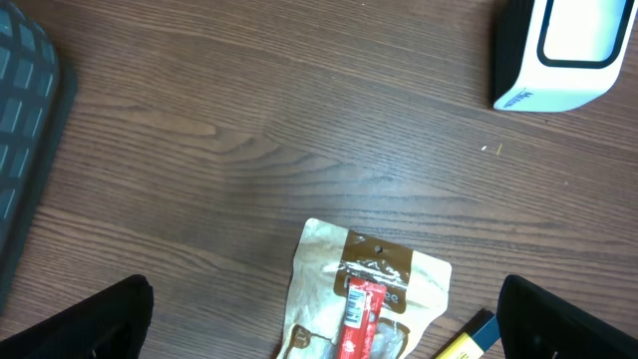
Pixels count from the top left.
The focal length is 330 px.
Sorting detections by x ascending, would the highlighter at (475,340) come before or after an object sitting exactly at the image centre?
[1] before [2] after
[2] after
If the highlighter at (475,340) were knocked straight sideways toward the farther of the photo's left and right edges, which edge would it head for, left or right?
[1] right [2] left
[2] left
